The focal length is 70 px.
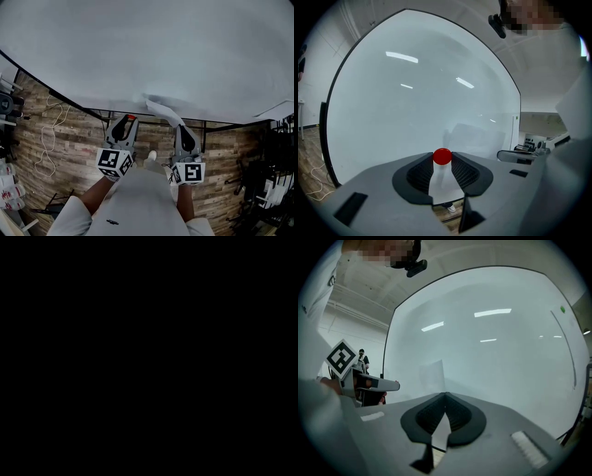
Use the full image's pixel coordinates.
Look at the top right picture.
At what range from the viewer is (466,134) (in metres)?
0.209

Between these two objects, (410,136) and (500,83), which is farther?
(500,83)

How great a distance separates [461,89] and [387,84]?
0.194 metres

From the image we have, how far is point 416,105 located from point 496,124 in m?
0.342

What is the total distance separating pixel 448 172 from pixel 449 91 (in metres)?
0.251

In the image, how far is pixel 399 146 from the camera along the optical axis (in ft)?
0.455

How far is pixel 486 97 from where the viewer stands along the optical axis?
0.243 meters

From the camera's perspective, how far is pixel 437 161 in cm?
10.4

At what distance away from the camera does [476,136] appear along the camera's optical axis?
227mm

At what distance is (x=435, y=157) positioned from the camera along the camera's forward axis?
0.103 m

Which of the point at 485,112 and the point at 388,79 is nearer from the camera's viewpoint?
the point at 388,79

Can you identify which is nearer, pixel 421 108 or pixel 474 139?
pixel 421 108

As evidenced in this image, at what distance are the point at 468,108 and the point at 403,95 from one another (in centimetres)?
18.1

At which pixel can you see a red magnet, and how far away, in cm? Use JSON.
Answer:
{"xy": [441, 156], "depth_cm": 10.3}

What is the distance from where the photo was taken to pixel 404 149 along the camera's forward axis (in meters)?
0.143

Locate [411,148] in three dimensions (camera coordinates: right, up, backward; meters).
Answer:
(-0.080, -0.074, -0.149)

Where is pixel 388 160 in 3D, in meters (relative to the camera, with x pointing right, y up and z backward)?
(-0.137, -0.104, -0.127)

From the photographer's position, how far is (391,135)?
131mm
